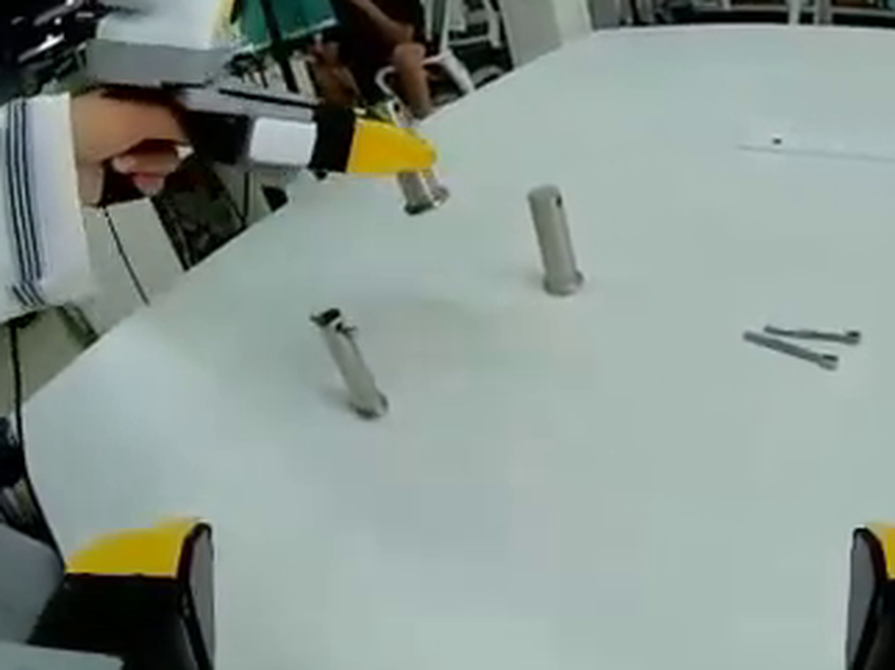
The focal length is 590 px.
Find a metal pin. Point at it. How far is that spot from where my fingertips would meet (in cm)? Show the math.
Where the fingertips would meet: pixel (519, 542), depth ≈ 12.5 cm
Metal pin: pixel (548, 204), depth ≈ 33.4 cm
Ahead = object depth − fingertip depth = 33.4 − 12.5 = 20.9 cm
Right of the fingertips ≈ 2.3 cm
Down from the fingertips ≈ -10.1 cm
Total distance = √(ahead² + right² + down²) = √(20.9² + 2.3² + (-10.1)²) = 23.3 cm
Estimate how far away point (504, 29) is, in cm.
337.8
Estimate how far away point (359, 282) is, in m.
0.438
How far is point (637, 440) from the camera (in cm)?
25.1
